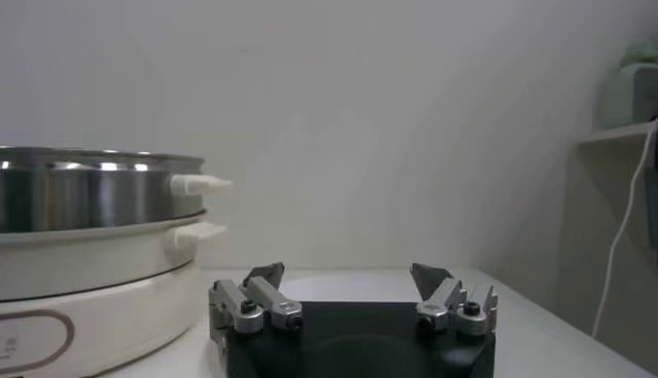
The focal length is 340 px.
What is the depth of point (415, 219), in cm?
72.8
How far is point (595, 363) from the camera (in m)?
0.350
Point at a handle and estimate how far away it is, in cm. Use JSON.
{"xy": [186, 184], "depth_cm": 37.5}
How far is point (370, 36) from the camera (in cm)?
70.4
